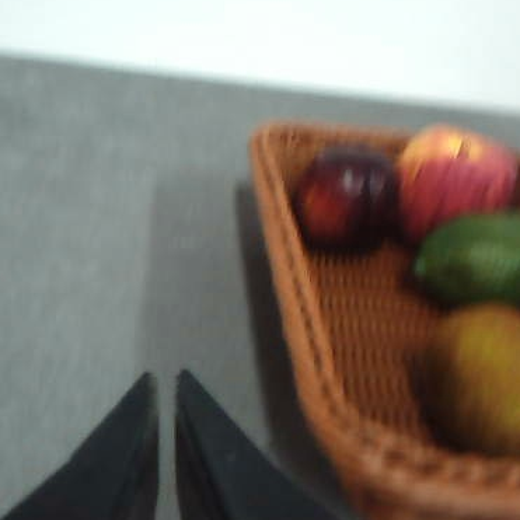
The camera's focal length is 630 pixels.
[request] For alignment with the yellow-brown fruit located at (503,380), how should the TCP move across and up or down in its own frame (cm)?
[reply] To center the yellow-brown fruit located at (503,380) on the tool axis, the gripper moves 12.7 cm right and 6.6 cm down.
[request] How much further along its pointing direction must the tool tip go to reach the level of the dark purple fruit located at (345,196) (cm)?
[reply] 24.3 cm forward.
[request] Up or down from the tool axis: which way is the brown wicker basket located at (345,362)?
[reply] You'd move down.
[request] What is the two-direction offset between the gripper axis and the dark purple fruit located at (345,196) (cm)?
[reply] Shift 10.0 cm right and 3.4 cm down.
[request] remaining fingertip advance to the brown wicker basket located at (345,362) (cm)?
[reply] Roughly 16.2 cm.
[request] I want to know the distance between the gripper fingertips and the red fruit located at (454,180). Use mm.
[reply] My estimate: 298 mm.
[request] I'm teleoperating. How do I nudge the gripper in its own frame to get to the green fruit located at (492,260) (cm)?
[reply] Move the gripper 16.4 cm right, 5.4 cm down and 19.6 cm forward.
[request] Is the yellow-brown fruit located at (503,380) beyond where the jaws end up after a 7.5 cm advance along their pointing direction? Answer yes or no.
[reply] Yes.
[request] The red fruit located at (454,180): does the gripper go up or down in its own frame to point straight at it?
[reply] In the end effector's frame, pointing straight at the red fruit located at (454,180) requires the gripper to move down.
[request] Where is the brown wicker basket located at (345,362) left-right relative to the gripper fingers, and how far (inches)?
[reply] That's 3.3 in right.
